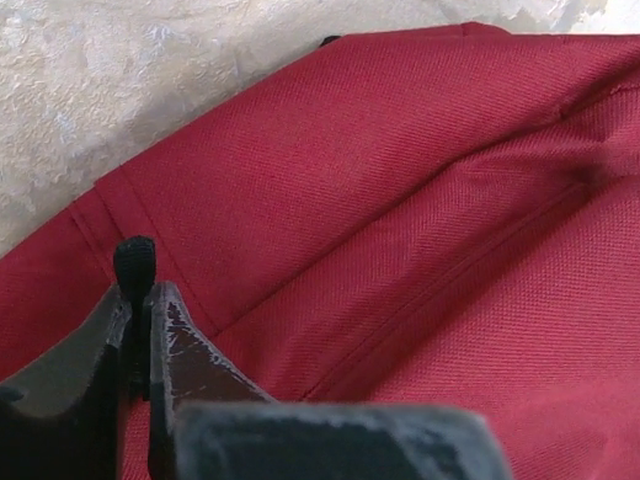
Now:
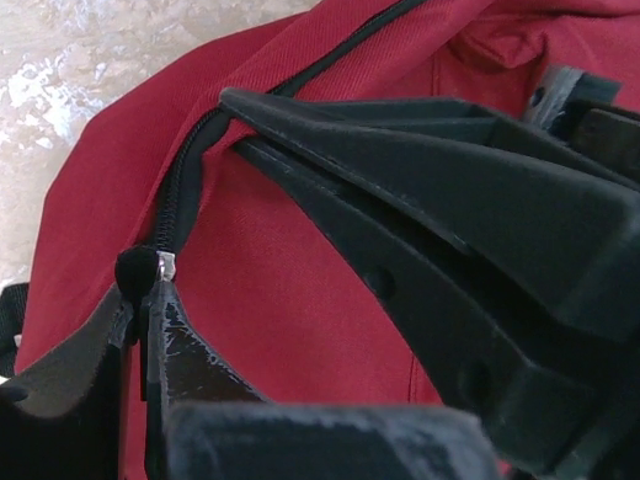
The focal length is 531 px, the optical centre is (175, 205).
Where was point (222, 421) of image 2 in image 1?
on the gripper
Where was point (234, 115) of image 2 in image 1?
moved
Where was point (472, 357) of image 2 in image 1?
moved
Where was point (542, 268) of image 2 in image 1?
moved
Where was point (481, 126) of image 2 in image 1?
moved
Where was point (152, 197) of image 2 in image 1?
moved
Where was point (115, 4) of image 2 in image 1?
out of view
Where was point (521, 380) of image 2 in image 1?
moved
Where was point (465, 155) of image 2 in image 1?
moved
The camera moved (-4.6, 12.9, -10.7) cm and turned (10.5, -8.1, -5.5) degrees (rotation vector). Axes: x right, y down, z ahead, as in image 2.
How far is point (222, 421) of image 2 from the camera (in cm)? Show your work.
Match in image 1: it moves with the camera, so can't triangulate
Estimated depth ≈ 3.2 cm
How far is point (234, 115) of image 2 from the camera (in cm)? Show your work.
Match in image 1: it moved, so can't triangulate
Estimated depth ≈ 16.2 cm
